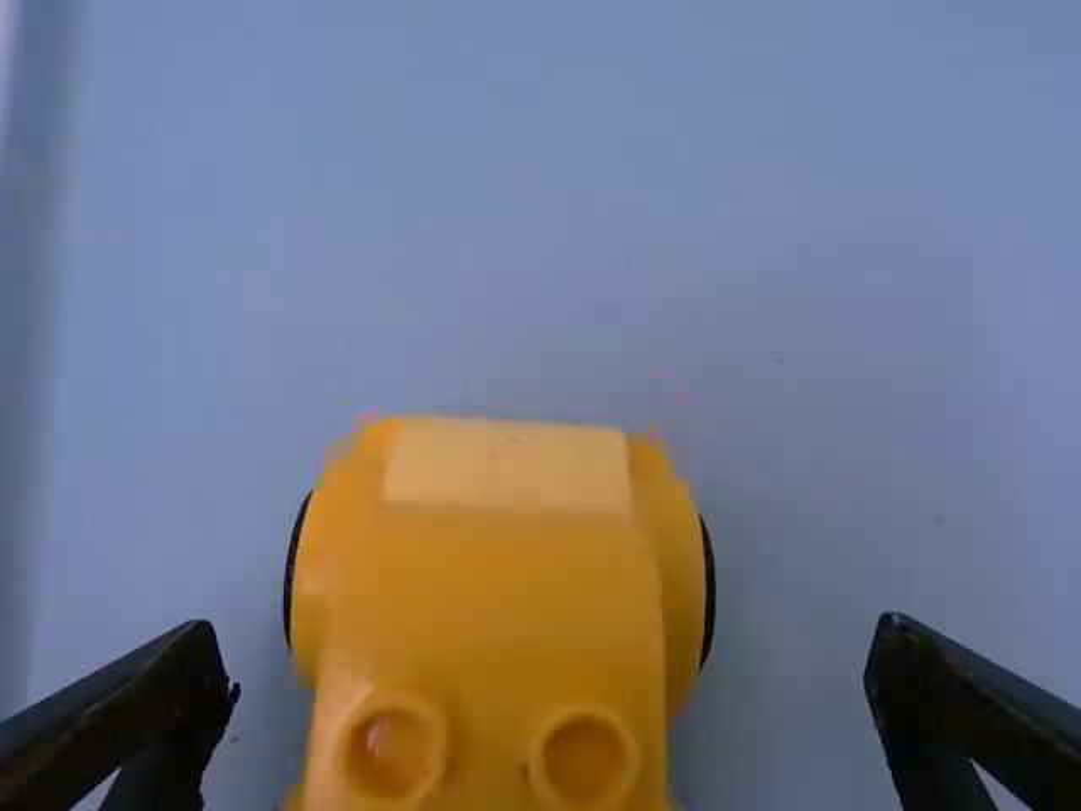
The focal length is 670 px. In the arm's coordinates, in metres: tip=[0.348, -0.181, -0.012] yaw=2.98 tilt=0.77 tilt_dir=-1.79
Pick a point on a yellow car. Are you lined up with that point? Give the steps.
Yellow car: pixel (492, 583)
Going straight down, the gripper lands at: (547, 656)
Gap right in the image ≈ -0.006 m
Gap up in the image ≈ 0.008 m
Image right, in the arm's axes = (cos(yaw), sin(yaw)) = (cos(2.98), sin(2.98)) = (-0.987, 0.161)
Image up, in the arm's axes = (-sin(yaw), cos(yaw)) = (-0.161, -0.987)
Move = gap right × image right + gap up × image up = -0.006 × (-0.987, 0.161) + 0.008 × (-0.161, -0.987) = (0.005, -0.009) m
Target = tip + move = (0.348, -0.181) + (0.005, -0.009) = (0.353, -0.190) m
Distance to move = √(0.005² + (-0.009)²) = 0.010 m
Lined up (within 0.02 m)? 0.010 < 0.02, so yes
